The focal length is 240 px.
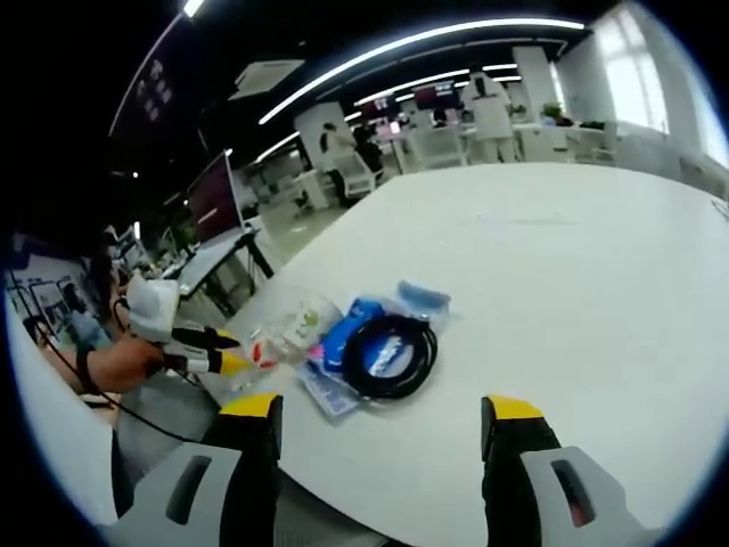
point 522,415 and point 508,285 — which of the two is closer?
point 522,415

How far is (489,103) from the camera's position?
1.810 m

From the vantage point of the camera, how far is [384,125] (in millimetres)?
3072

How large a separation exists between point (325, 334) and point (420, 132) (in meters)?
2.648

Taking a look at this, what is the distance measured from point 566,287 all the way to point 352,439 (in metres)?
0.348

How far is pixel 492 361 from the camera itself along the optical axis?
240mm

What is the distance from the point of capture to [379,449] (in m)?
0.205

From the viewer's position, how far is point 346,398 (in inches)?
10.08

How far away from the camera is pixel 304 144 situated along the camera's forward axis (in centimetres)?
413.9

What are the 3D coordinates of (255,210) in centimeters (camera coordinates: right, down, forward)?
(-250.5, -159.3, 448.0)

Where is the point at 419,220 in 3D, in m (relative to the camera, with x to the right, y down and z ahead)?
(0.117, -0.169, 0.604)

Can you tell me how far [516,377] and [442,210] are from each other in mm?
505

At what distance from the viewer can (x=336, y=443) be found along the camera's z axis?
22.3 centimetres

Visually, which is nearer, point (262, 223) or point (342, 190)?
point (262, 223)

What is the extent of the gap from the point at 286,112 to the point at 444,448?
5.415 meters

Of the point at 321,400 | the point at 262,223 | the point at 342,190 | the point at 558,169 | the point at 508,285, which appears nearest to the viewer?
the point at 321,400

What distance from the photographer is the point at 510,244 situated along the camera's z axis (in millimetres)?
395
